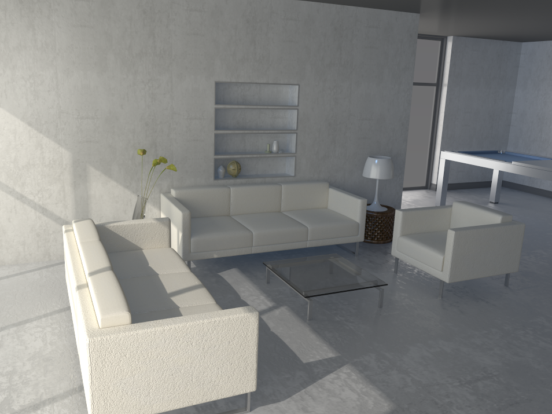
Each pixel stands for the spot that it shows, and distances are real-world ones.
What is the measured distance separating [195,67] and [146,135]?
0.81 m

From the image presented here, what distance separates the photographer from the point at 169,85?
484cm

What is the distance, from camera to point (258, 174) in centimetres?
567

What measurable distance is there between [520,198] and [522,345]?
17.8 ft

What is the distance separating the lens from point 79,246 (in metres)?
3.20

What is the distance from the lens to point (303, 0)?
5213 millimetres

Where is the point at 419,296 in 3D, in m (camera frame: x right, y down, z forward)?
(1.19, 0.74, 4.26)

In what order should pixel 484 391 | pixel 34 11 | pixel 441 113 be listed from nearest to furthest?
pixel 484 391 → pixel 34 11 → pixel 441 113

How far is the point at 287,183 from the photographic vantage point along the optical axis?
5.41m

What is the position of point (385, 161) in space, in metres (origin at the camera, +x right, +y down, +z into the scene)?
(1.18, -0.49, 5.52)

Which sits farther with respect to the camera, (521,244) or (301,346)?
(521,244)

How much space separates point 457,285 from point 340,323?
4.62ft

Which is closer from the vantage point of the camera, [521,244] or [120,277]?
[120,277]

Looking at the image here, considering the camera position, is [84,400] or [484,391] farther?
[484,391]

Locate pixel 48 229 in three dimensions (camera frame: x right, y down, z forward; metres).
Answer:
(-2.08, 0.20, 4.68)

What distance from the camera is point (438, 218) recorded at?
190 inches

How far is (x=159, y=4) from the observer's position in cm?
464

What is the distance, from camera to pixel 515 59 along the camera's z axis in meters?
8.79

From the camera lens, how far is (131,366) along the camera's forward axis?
2.29m

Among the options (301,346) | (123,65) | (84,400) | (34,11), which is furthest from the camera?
(123,65)

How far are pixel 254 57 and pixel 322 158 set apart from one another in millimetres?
1346

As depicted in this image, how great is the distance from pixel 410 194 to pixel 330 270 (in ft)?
14.7

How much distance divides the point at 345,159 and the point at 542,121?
15.0 ft
